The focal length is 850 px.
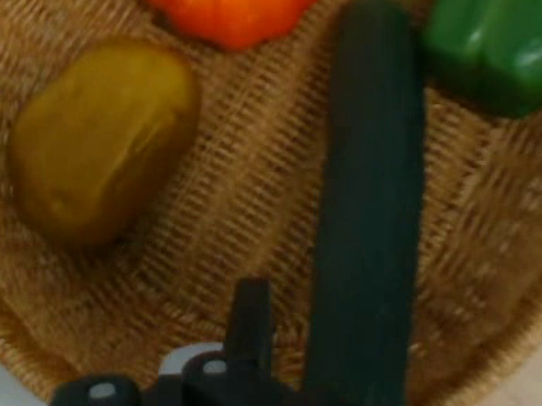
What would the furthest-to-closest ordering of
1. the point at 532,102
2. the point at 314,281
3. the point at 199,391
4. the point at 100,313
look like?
the point at 100,313 > the point at 532,102 > the point at 314,281 > the point at 199,391

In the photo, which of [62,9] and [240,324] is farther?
[62,9]

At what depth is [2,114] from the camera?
14.76 inches

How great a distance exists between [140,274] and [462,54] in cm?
16.7

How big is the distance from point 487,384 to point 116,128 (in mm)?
172

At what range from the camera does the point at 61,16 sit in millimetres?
386

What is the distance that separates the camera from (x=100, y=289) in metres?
0.375

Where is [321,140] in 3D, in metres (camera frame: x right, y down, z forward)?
(0.023, -0.029, 0.386)

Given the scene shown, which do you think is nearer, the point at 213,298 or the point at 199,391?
the point at 199,391

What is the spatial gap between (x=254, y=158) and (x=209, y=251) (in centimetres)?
4.7

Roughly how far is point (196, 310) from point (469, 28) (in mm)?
165

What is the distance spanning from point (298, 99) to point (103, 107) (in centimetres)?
9.2

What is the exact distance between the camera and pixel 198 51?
399mm

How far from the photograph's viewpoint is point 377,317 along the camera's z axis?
0.932 ft

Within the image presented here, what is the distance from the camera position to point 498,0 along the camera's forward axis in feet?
1.082

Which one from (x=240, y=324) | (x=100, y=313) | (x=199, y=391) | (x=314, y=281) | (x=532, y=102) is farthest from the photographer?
(x=100, y=313)

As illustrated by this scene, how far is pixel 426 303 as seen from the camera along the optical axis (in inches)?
14.13

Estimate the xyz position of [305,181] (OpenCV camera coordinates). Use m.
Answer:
(0.015, -0.010, 0.382)

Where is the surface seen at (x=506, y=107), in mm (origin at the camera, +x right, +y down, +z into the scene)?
(99, -40, 354)

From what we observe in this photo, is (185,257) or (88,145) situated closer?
(88,145)

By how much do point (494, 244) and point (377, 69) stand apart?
0.296 ft

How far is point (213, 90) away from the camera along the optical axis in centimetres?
39.4

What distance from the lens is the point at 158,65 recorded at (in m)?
0.351
